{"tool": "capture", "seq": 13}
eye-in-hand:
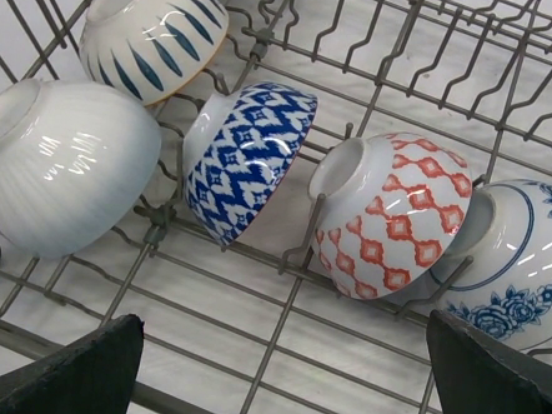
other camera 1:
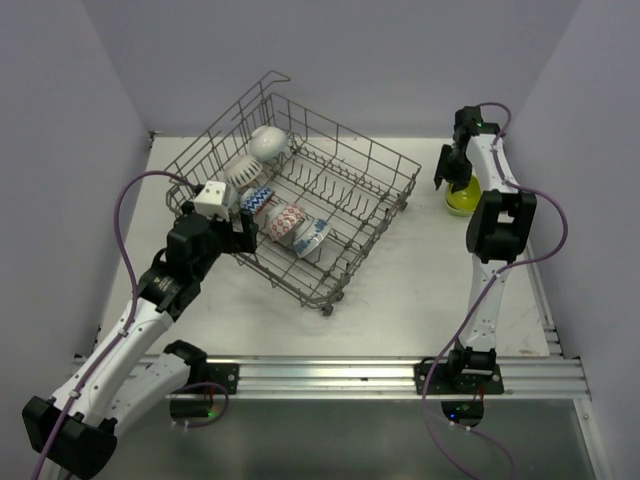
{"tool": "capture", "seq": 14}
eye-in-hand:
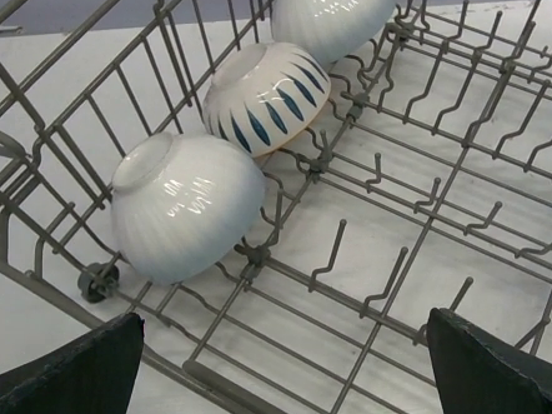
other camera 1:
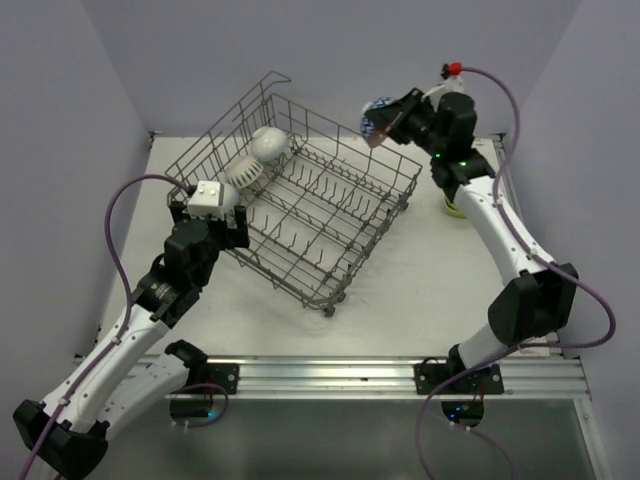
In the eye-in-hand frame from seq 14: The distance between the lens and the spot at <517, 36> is 0.495 m.
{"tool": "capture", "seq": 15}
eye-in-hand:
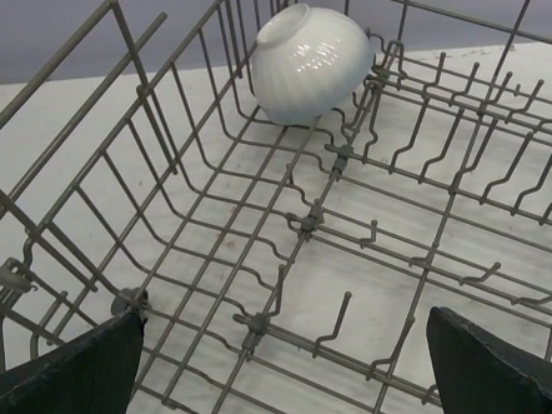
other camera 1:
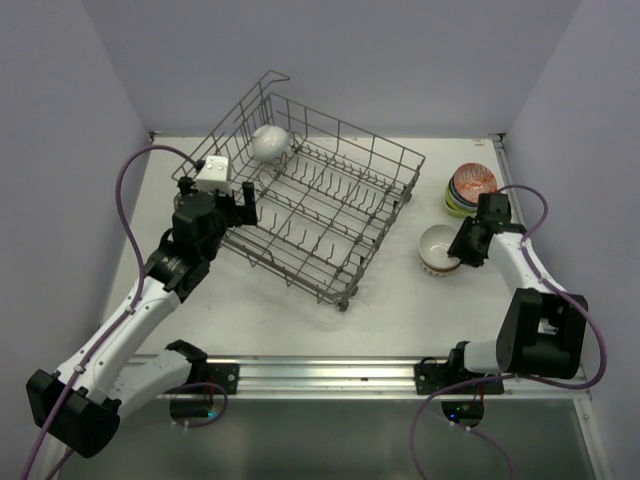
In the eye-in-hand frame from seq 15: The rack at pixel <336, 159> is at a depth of 0.469 m.
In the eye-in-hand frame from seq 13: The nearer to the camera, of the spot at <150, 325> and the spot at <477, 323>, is the spot at <477, 323>.
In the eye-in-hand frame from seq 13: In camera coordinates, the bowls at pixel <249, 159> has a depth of 0.278 m.
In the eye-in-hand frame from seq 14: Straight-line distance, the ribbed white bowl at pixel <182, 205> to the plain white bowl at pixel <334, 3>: 0.219 m.
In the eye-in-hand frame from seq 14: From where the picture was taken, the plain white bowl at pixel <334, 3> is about 0.405 m away.
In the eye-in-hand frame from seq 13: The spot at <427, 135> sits 0.401 m from the camera.
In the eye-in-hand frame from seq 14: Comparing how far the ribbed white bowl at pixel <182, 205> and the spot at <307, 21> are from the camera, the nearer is the ribbed white bowl at pixel <182, 205>.
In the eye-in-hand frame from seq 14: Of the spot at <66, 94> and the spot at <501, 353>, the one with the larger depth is the spot at <66, 94>.
